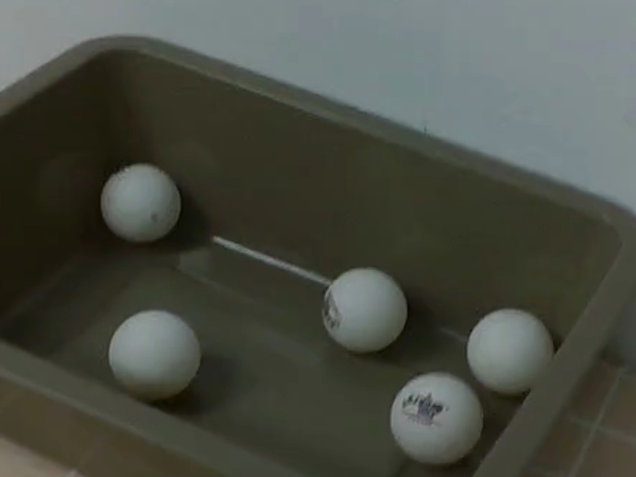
So how far away from us is the logo near <422, 404> in this picture? Answer in centimetres.
Answer: Approximately 54.5 centimeters.
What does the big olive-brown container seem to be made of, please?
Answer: Moulded plastic
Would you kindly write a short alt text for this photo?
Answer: Five white balls lie scattered in an olive-brown rectangular bin beside a pale wall.
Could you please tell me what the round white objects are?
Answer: They are white balls that look like table tennis balls.
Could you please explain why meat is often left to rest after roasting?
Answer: Resting lets the juices settle back through the meat, so it stays moister when it is carved.
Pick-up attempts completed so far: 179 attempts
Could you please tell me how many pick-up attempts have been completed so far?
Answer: So far, 179 pick-up attempts have been completed.
Say which is more distant from the camera: pixel <220, 377> or pixel <43, 386>.
Answer: Pixel <220, 377>.
